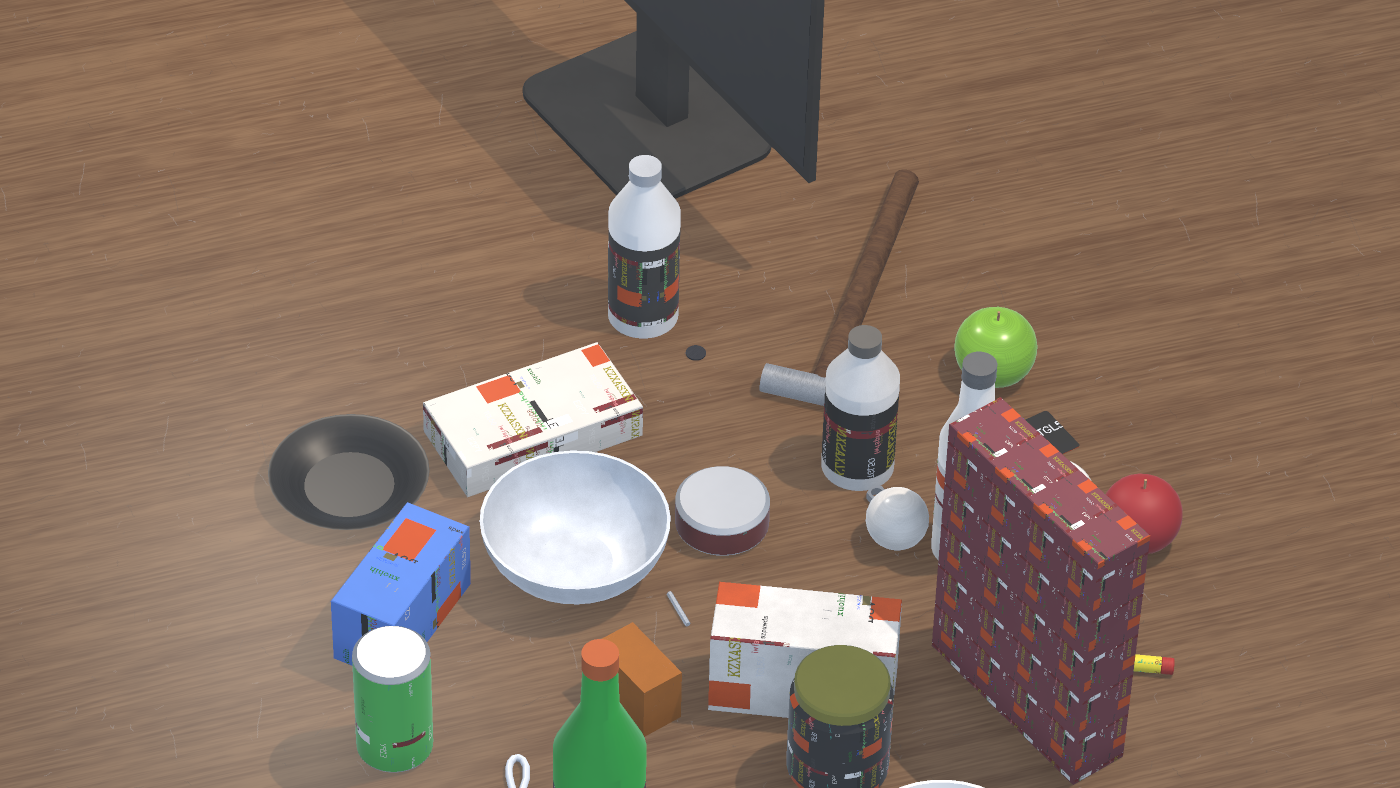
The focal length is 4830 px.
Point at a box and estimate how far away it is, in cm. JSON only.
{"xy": [784, 636], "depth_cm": 413.3}
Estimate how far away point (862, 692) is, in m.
4.06
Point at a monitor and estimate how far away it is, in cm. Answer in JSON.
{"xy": [692, 91], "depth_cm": 475.0}
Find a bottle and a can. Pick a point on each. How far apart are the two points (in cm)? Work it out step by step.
Bottle: at (599, 730), depth ≈ 387.4 cm
Can: at (393, 698), depth ≈ 406.6 cm
Offset across the image ≈ 17.8 cm
Depth offset = 406.6 - 387.4 = 19.2 cm
Total distance = √(offset across the image² + depth offset²) = √(17.8² + 19.2²) = 26.2 cm
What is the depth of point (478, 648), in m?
4.24
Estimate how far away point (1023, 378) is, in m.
4.49
